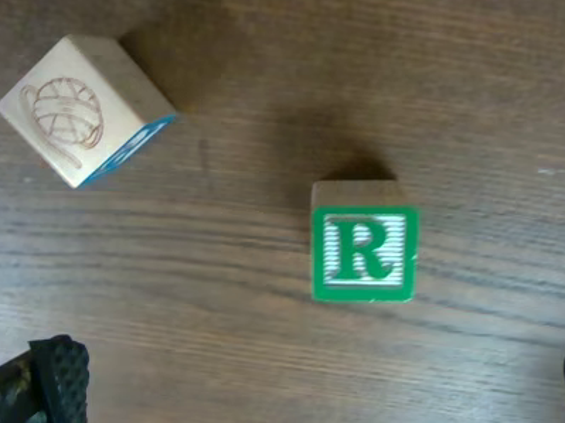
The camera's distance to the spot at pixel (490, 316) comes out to 167 mm.
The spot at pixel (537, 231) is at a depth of 156 mm.
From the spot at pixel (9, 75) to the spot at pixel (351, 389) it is 168 mm.
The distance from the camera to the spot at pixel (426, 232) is 160 mm.
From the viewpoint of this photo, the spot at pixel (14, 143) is 164 mm away.
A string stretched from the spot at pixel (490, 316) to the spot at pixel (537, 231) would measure 36 mm.
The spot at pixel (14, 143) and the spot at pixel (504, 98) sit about 167 mm from each other.
